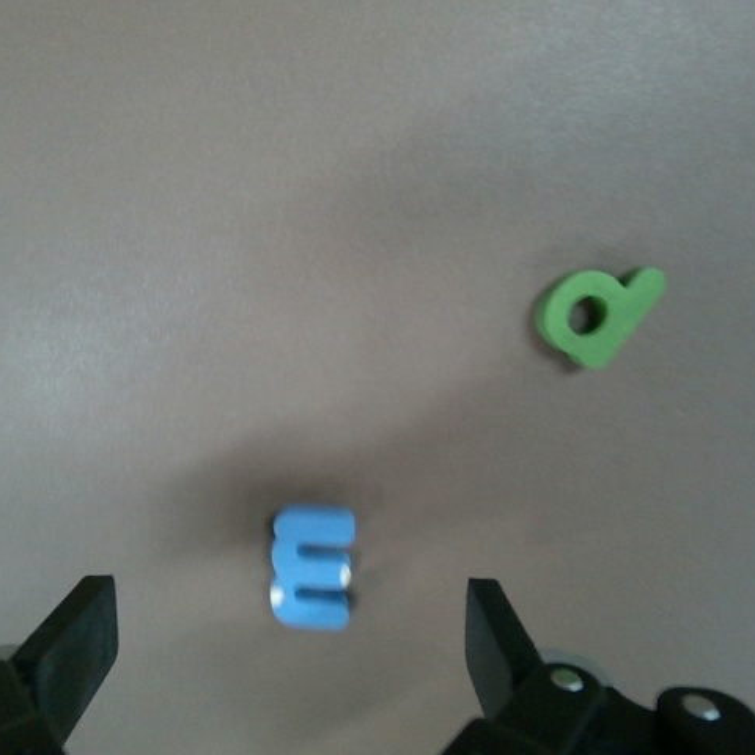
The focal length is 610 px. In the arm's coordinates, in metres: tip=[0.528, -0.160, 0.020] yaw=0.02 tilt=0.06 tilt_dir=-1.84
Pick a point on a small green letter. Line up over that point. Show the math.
Small green letter: pixel (618, 302)
Where the gripper would land: (295, 582)
Error right in the image ≈ 0.093 m
Error up in the image ≈ 0.081 m
Image right, in the arm's axes = (cos(yaw), sin(yaw)) = (cos(0.02), sin(0.02)) = (1.000, 0.020)
Image up, in the arm's axes = (-sin(yaw), cos(yaw)) = (-0.020, 1.000)
Move = error right × image right + error up × image up = 0.093 × (1.000, 0.020) + 0.081 × (-0.020, 1.000) = (0.091, 0.083) m
Goal = tip + move = (0.528, -0.160) + (0.091, 0.083) = (0.619, -0.077) m
Length of the move = √(0.091² + 0.083²) = 0.123 m
Already lined up (within 0.02 m)? 0.123 ≥ 0.02, so no
